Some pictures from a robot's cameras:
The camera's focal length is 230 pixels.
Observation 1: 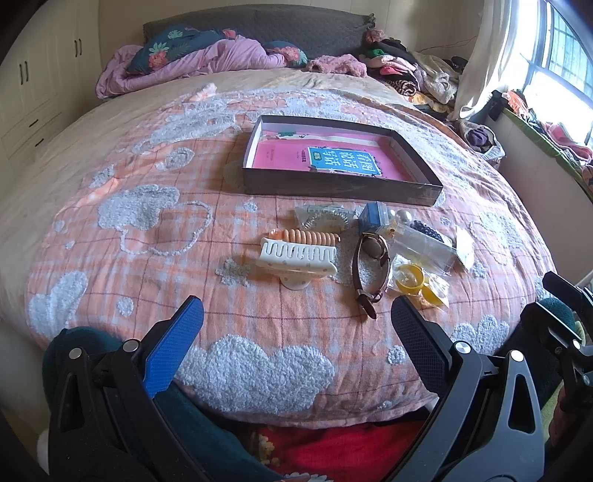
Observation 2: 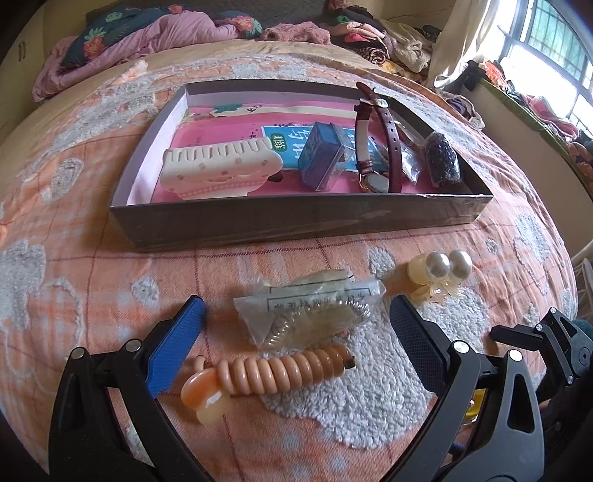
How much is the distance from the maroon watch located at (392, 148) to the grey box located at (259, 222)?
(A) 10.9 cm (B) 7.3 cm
A
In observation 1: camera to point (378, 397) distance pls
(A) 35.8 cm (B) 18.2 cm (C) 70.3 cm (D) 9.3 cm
B
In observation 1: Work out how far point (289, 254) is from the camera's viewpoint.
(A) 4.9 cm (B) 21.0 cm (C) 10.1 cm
B
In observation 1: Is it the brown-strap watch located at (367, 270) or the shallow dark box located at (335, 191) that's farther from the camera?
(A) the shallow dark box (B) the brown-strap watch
A
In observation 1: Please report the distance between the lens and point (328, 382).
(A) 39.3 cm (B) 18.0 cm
B
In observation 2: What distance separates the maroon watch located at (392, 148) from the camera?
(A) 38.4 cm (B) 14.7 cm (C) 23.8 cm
B
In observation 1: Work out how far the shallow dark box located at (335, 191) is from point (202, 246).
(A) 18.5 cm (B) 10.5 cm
A
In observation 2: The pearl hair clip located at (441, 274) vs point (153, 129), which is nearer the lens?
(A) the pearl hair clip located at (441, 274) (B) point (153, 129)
A
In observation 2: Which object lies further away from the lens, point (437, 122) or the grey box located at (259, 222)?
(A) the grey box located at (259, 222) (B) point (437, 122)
B
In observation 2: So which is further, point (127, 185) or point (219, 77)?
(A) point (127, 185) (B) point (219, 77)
B
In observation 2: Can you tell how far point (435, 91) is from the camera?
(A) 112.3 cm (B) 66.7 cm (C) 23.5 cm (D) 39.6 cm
A
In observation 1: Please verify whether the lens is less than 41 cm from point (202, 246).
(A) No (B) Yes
B
